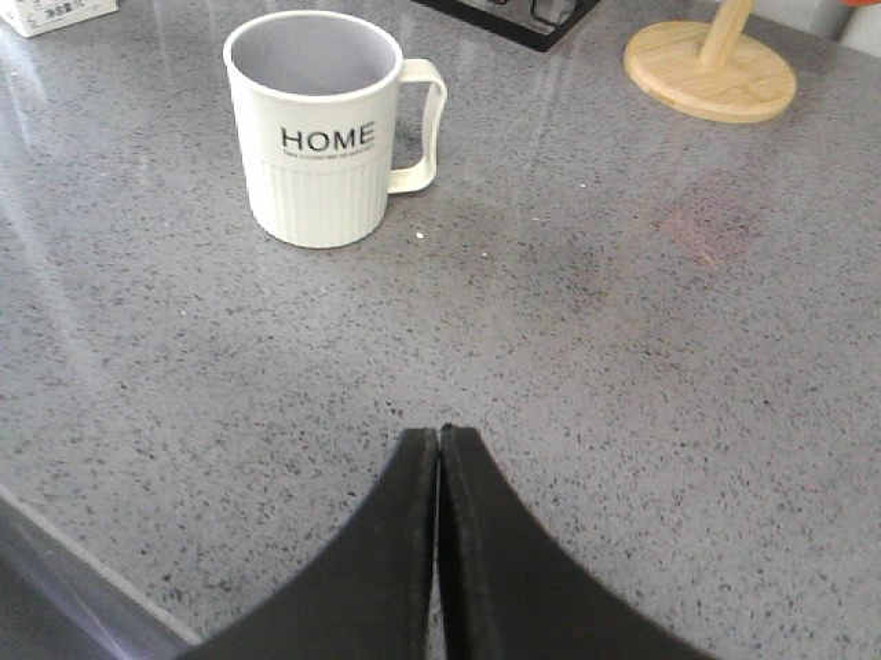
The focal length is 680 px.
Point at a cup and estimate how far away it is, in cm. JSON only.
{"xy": [317, 76], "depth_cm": 37.6}
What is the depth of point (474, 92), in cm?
49.2
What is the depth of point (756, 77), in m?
0.528
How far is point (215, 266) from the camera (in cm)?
35.6
